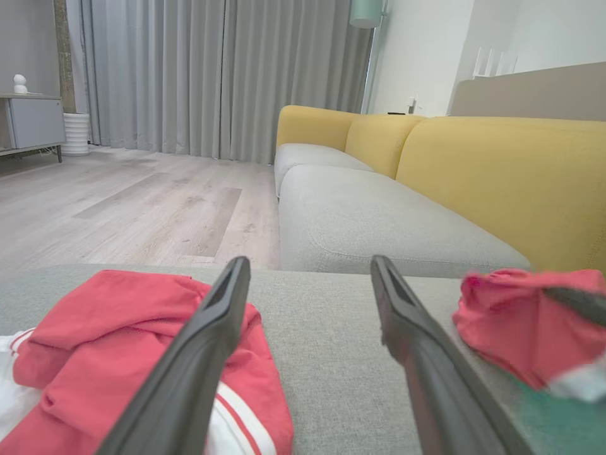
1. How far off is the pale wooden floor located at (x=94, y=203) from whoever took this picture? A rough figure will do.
Around 167 centimeters.
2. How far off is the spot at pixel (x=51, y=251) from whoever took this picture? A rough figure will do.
Around 114 centimeters.
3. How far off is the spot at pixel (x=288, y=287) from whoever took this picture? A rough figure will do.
Around 39 centimeters.
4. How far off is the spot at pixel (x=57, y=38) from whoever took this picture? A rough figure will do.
Around 250 centimeters.
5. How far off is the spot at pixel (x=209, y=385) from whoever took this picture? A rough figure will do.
Around 7 centimeters.
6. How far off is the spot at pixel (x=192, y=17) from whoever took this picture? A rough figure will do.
Around 311 centimeters.
